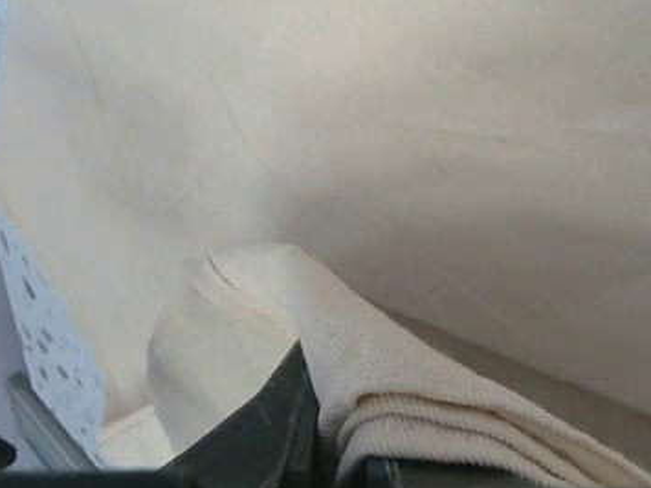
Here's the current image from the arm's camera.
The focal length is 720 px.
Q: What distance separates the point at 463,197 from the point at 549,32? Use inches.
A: 1.9 in.
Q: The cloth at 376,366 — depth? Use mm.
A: 107 mm.
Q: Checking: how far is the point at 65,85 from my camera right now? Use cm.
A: 35.1 cm.
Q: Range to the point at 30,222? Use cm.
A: 47.3 cm.
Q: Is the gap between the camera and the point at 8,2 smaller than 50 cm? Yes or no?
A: Yes.
